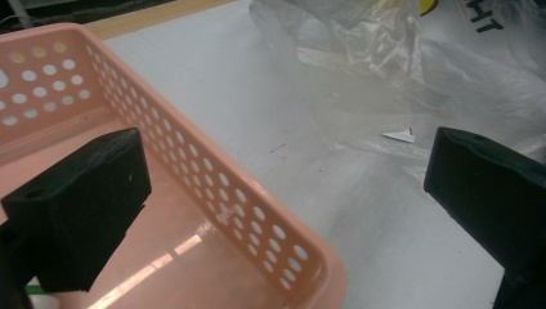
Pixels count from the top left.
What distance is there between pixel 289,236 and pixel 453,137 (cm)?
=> 9.2 cm
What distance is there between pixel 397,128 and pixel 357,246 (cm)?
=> 15.6 cm
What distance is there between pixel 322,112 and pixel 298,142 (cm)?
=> 5.8 cm
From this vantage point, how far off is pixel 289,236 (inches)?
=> 5.6 in
